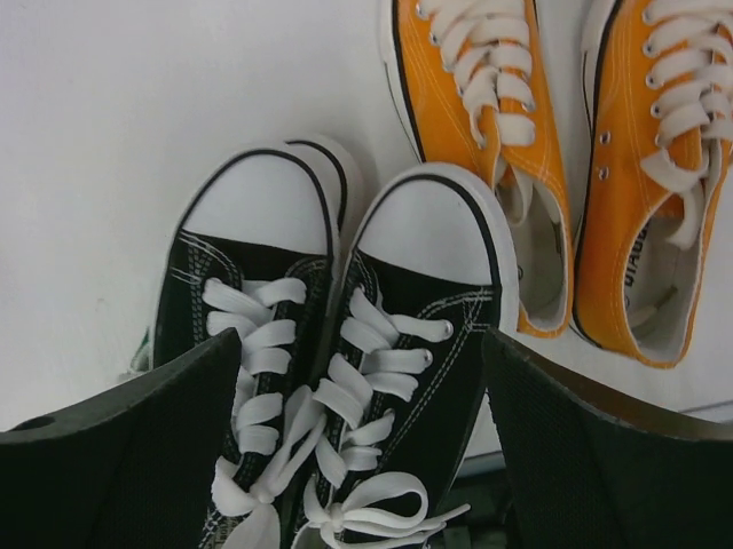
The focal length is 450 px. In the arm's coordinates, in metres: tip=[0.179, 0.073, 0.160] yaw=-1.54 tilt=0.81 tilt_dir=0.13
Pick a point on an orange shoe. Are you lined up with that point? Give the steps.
Orange shoe: at (657, 57)
Where the gripper would land if lowered vertically: (372, 314)
Error right in the image ≈ 0.144 m
Error up in the image ≈ 0.128 m
Image right, in the arm's axes = (cos(yaw), sin(yaw)) = (cos(-1.54), sin(-1.54)) = (0.031, -1.000)
Image up, in the arm's axes = (-sin(yaw), cos(yaw)) = (1.000, 0.031)
Move = error right × image right + error up × image up = 0.144 × (0.031, -1.000) + 0.128 × (1.000, 0.031) = (0.132, -0.140) m
Goal = tip + move = (0.179, 0.073) + (0.132, -0.140) = (0.311, -0.067) m
Length of the move = √(0.132² + (-0.140)²) = 0.192 m
Lined up (within 0.02 m)? 0.192 ≥ 0.02, so no
